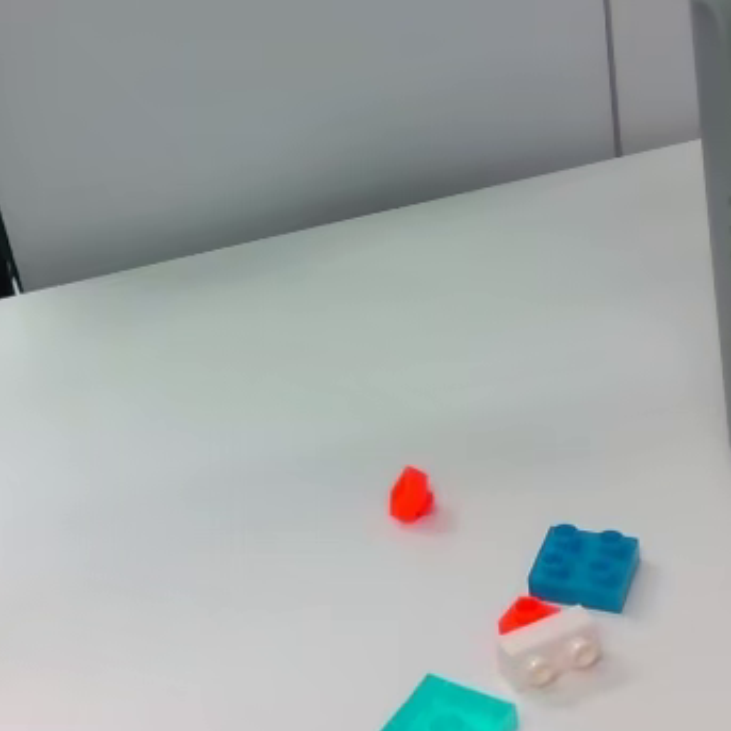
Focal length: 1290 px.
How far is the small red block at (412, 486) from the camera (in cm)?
50.2
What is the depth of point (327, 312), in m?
0.69
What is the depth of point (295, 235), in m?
0.80
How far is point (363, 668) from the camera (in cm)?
44.2
